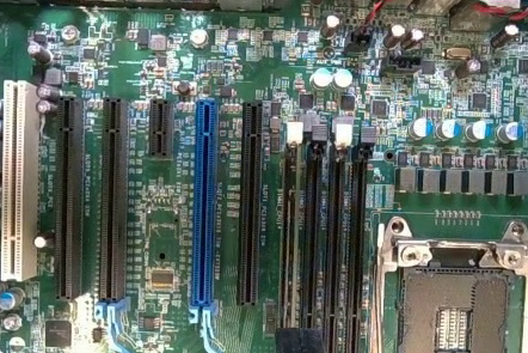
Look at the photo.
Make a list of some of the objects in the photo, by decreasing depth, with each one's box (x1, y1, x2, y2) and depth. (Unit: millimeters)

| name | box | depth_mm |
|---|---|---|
| cylindrical capacitor | [407, 117, 432, 140] | 207 |
| cylindrical capacitor | [465, 121, 487, 142] | 206 |
| cylindrical capacitor | [496, 122, 521, 144] | 206 |
| black PCIe slot | [237, 101, 263, 305] | 205 |
| black PCIe slot | [99, 98, 128, 300] | 205 |
| black PCIe slot | [54, 98, 85, 300] | 202 |
| cylindrical capacitor | [454, 59, 481, 79] | 202 |
| cylindrical capacitor | [382, 24, 406, 49] | 201 |
| cylindrical capacitor | [490, 24, 520, 49] | 200 |
| cylindrical capacitor | [320, 14, 340, 41] | 199 |
| cylindrical capacitor | [27, 42, 53, 65] | 198 |
| white PCI slot | [1, 80, 39, 281] | 196 |

